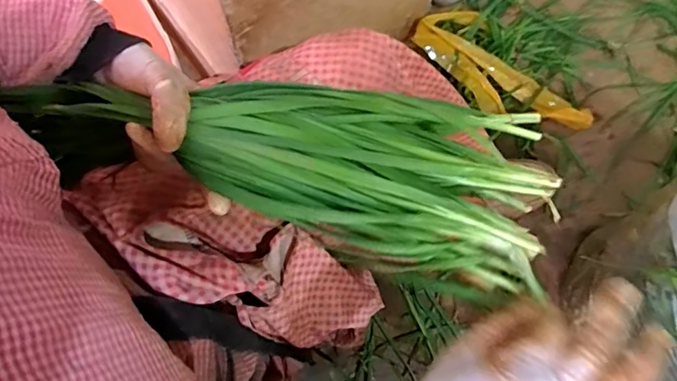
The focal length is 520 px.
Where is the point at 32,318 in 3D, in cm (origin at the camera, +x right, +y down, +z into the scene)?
(-13.5, 5.6, 22.5)

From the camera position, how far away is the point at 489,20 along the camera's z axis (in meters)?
0.942

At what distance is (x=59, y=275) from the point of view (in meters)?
0.256

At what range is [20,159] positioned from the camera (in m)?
0.277

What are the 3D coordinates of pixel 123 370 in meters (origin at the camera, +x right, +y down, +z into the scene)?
(-0.108, 0.090, 0.259)

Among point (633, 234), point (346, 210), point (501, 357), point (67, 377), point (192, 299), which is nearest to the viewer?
point (67, 377)

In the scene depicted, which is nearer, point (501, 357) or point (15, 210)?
point (15, 210)

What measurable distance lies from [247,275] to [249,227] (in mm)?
67

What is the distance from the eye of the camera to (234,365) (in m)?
0.440

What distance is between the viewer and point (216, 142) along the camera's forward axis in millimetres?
341

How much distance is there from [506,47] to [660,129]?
0.295 metres

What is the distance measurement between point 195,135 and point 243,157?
3.8 cm

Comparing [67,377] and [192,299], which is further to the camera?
[192,299]

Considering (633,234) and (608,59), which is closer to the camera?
(633,234)

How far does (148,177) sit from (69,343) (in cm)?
20.8

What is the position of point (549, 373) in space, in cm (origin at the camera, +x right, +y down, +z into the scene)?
(11.0, 9.5, 27.5)

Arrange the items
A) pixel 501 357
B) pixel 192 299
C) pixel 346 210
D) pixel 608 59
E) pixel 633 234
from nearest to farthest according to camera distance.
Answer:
pixel 501 357 → pixel 346 210 → pixel 192 299 → pixel 633 234 → pixel 608 59

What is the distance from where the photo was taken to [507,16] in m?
0.960

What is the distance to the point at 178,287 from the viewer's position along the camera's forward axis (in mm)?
398

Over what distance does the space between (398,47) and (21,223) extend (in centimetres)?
37.7

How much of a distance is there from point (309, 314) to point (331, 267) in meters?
0.051

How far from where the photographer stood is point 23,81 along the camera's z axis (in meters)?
0.344

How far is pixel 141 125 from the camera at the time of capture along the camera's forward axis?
34.5cm
